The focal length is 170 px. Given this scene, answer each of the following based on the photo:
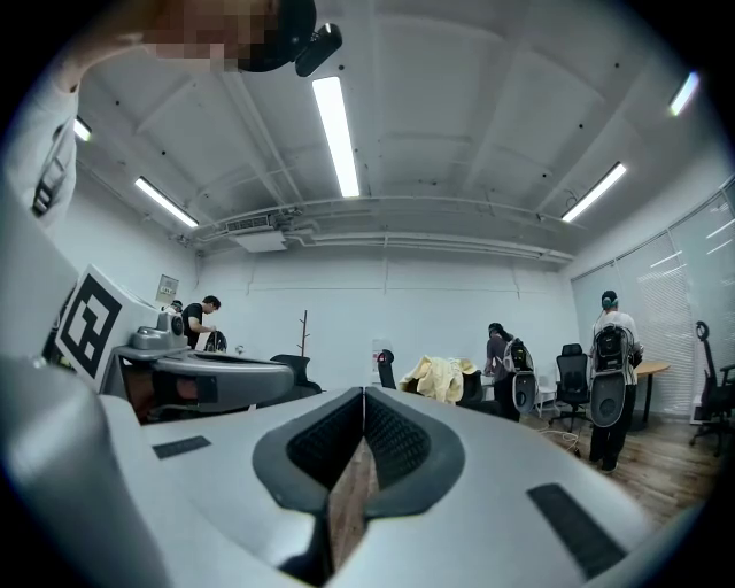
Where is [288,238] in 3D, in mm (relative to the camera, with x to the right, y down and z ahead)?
(-1291, -942, 2588)

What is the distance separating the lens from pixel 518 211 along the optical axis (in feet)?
7.730

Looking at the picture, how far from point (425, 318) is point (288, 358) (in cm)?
205.9

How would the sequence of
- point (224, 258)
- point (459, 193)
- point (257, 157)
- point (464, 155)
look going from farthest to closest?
1. point (224, 258)
2. point (459, 193)
3. point (464, 155)
4. point (257, 157)

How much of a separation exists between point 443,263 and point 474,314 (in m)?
0.971

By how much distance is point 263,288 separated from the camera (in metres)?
2.847

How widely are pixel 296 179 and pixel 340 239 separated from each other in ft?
3.831

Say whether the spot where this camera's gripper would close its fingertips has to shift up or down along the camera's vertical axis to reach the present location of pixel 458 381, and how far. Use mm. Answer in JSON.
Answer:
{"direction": "down", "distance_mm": 237}

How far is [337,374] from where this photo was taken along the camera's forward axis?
2.393 meters

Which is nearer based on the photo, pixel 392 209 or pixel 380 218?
pixel 392 209

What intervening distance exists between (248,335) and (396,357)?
249.6 cm

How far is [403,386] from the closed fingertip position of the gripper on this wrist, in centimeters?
64.1

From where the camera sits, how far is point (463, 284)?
2646 mm

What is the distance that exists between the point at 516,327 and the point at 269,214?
170.06 inches

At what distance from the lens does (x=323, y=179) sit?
227.7cm

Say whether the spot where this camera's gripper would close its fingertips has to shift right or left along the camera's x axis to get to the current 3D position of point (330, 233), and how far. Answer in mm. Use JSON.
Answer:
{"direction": "left", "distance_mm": 558}

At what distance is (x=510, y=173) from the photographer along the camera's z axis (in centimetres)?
192.0

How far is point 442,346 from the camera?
2421mm

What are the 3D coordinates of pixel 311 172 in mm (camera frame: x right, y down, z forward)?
(-824, -1795, 2143)

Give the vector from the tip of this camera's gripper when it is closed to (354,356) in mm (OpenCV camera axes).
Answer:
(-203, 825, 2344)

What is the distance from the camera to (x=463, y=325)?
2.474 metres

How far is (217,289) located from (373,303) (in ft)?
10.565

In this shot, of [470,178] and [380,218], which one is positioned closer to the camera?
[470,178]

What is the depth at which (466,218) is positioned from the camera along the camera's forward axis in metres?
2.708

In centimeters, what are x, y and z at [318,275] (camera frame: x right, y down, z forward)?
(-83.9, -36.0, 283.8)

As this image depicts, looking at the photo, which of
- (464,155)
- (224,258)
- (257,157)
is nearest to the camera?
(257,157)
